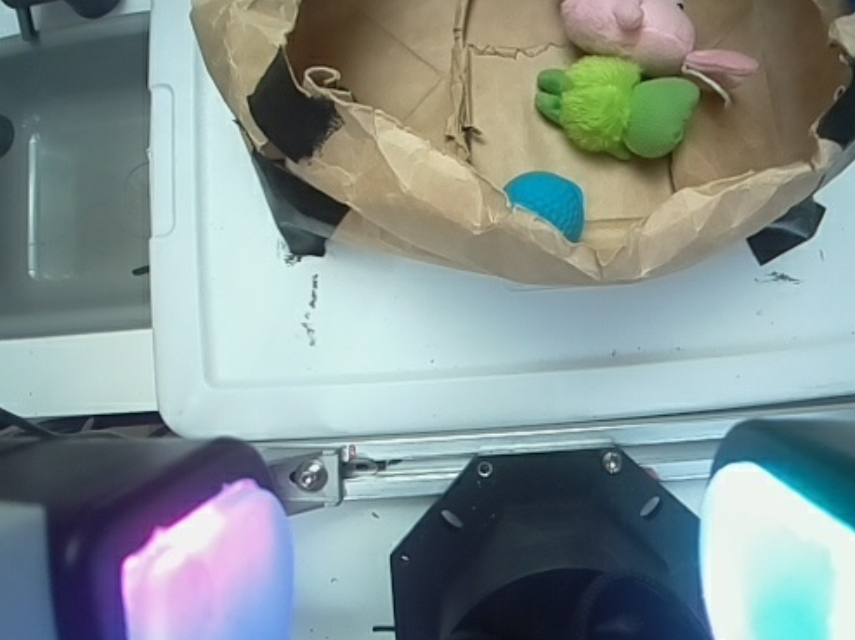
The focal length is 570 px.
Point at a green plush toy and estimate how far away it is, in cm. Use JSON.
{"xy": [620, 115], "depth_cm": 25.6}
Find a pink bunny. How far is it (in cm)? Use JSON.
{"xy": [613, 19], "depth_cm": 25.3}
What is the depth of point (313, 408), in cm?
28.7
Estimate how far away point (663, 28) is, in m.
0.251
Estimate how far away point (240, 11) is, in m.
0.185
